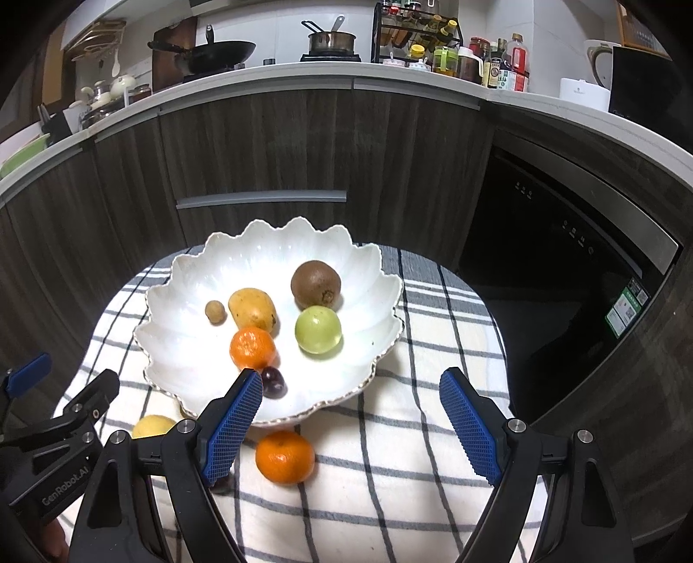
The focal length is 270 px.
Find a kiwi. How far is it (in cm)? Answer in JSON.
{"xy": [315, 285], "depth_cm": 29.1}
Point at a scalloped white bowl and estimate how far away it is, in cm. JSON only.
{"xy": [195, 264], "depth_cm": 31.1}
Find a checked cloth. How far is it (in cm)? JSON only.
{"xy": [390, 477], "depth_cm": 19.0}
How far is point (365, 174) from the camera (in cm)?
72.1
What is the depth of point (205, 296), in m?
0.32
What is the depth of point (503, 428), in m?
0.07
